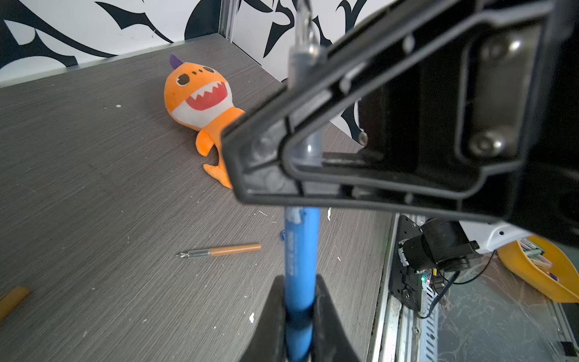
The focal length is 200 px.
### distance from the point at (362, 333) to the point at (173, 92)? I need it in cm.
My estimate is 50.4 cm.

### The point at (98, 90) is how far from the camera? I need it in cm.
Estimated at 37.9 cm.

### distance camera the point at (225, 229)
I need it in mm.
It's about 340 mm away.

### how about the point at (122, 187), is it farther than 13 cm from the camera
yes

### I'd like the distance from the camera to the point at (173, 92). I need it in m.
The camera is 0.352 m from the point at (173, 92).

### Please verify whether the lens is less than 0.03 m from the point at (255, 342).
no

